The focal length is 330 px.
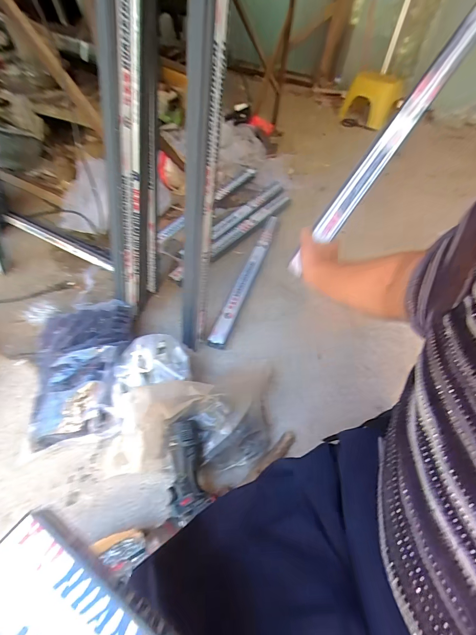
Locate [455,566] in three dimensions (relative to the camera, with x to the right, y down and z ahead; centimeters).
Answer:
(11.4, 13.1, 17.1)

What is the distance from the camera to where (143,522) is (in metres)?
0.635

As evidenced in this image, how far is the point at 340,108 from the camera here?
7.857ft

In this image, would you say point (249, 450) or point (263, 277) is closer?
point (249, 450)

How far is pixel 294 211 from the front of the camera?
1344 mm

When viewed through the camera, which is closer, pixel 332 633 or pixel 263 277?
pixel 332 633

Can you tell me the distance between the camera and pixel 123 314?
0.835m

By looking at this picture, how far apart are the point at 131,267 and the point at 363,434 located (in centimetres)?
67.8

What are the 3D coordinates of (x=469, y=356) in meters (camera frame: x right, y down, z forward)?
(0.134, 0.022, 0.189)

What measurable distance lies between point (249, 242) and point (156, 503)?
875mm

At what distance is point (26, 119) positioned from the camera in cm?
132.6

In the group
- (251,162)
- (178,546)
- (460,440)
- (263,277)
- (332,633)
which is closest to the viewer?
(460,440)

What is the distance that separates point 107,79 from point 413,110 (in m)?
0.626

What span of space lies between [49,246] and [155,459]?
3.005 ft

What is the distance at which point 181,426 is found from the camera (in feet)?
2.100

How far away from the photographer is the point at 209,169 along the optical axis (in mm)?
605

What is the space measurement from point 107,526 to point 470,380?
690 millimetres

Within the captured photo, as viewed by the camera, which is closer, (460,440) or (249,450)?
(460,440)

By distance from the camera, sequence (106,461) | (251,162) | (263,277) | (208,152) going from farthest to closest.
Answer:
(251,162), (263,277), (106,461), (208,152)

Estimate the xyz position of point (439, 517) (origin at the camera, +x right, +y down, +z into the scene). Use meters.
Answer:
(0.113, 0.112, 0.183)

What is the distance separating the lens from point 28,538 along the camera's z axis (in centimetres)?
19.2

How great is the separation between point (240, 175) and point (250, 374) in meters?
1.018

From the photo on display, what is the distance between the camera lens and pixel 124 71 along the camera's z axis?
0.601 meters
